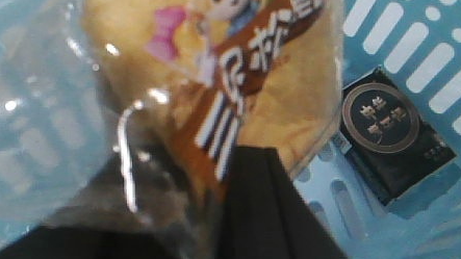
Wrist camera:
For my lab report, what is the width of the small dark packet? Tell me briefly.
I'd put it at 0.072 m.
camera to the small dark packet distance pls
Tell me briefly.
Approximately 0.320 m.
